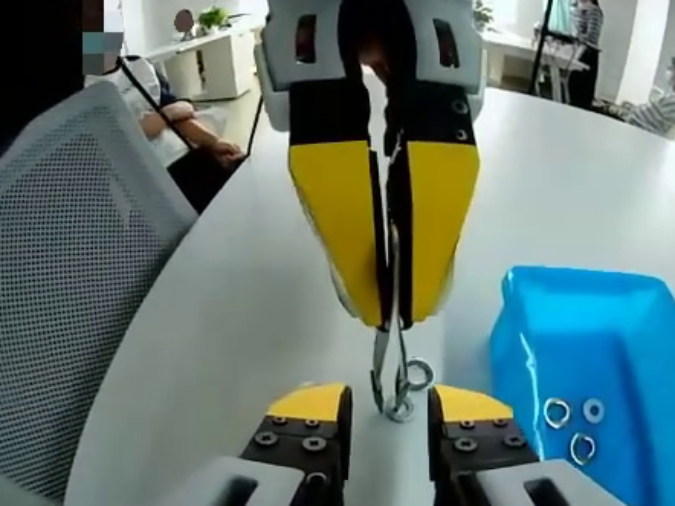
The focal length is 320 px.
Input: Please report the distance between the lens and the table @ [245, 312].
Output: 202 millimetres
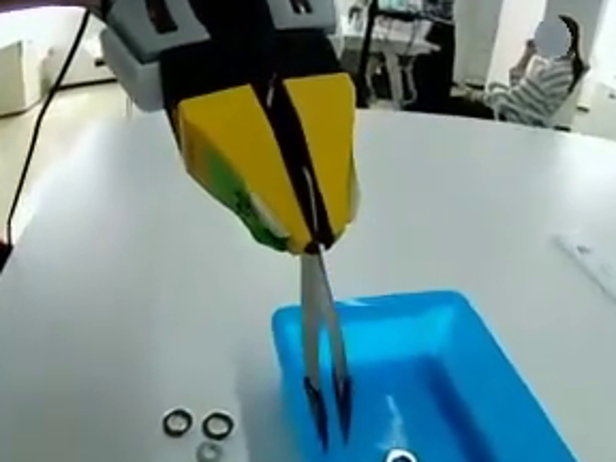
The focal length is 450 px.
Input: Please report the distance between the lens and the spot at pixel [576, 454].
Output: 221 millimetres
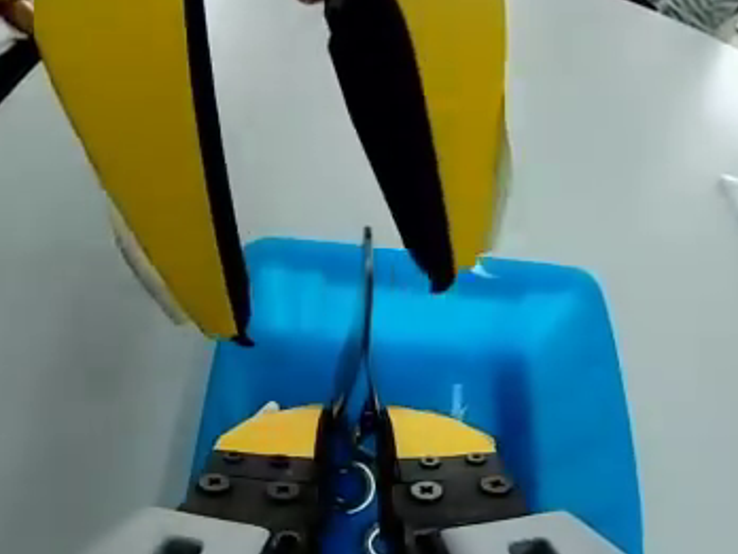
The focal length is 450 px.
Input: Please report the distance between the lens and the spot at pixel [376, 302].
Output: 155 millimetres
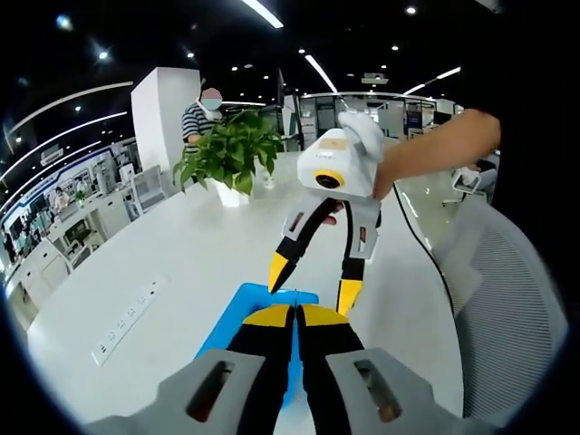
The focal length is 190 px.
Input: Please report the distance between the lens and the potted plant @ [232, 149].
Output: 534 millimetres
